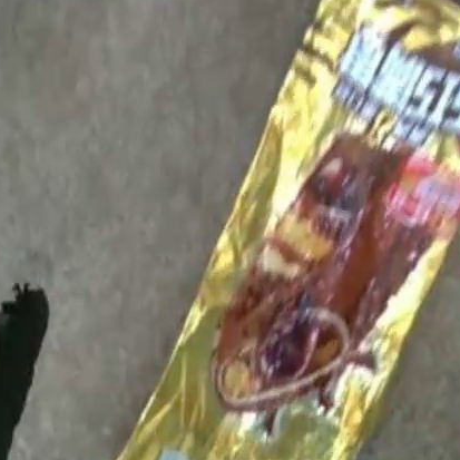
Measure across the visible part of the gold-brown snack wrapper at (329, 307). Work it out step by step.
Physical size ≈ 6.8 cm
Edges: (213, 254), (403, 341)
Size in pixels = √((403 - 213)² + (341 - 254)²) = 209 px
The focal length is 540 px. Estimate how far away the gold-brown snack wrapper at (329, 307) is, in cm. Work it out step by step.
Distance from the camera = focal length × physical size / size in pixels = 540 × 6.8 / 209 = 17.6 cm
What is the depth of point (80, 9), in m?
0.214
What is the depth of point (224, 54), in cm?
20.7
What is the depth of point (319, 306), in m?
0.181
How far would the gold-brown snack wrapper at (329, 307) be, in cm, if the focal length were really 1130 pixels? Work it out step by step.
Distance from the camera = focal length × physical size / size in pixels = 1130 × 6.8 / 209 = 36.8 cm
